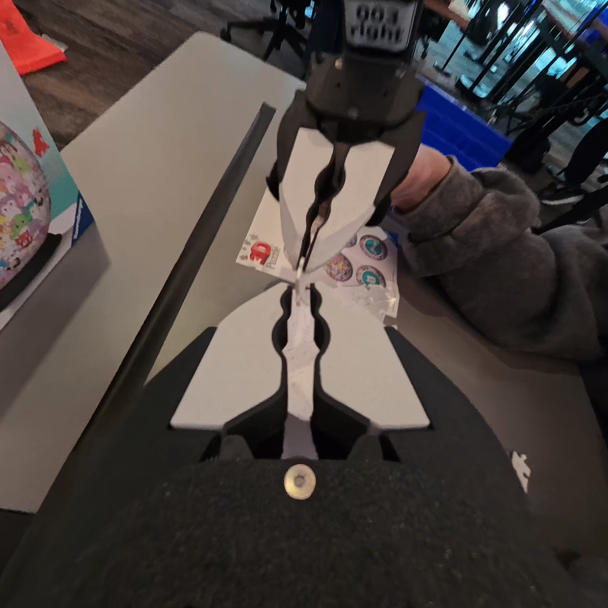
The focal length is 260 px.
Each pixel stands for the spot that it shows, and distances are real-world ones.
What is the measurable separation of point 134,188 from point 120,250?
0.280ft

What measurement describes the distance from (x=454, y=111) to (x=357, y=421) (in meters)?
0.581

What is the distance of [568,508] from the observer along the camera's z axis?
0.946ft

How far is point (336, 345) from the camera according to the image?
0.283 feet

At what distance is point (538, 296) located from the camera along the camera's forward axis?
0.300 meters

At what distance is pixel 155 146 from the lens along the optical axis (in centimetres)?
32.0

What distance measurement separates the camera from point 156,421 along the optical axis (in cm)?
6.3

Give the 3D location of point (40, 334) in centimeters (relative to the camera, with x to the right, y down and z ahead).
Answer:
(-21.0, 2.4, 20.3)

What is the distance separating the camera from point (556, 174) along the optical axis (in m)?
2.636

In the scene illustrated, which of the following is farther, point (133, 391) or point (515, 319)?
point (515, 319)

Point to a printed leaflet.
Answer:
(368,260)

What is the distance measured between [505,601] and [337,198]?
158 millimetres

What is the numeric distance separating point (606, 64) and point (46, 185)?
3062 mm

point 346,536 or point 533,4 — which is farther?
point 533,4

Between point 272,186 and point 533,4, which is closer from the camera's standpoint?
point 272,186

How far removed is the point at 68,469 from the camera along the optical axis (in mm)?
176

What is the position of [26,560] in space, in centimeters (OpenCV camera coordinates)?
(-16.7, 15.4, 15.4)

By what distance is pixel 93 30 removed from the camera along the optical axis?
1.361m
